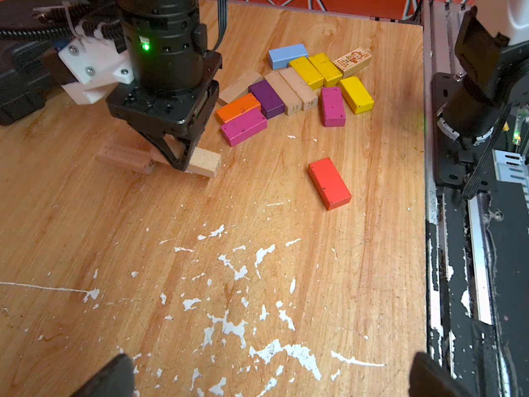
Would the plain block at x=272, y=107 remain out ahead of the end effector after it moves 20 centimetres forward?
Answer:
Yes.
Quick one: depth of the red block at x=325, y=177, in cm? Round it. Number only.
Answer:
35
What left-right shift would put the TCP in line with the red block at x=325, y=177, in cm? Round it. Number only. Use signs: + is right.
Answer:
+7
Move the jaws to point at the plain block at x=272, y=107: how far each way, in cm? Round it. Number only. Positive means right and up.
Answer:
[+0, +3]
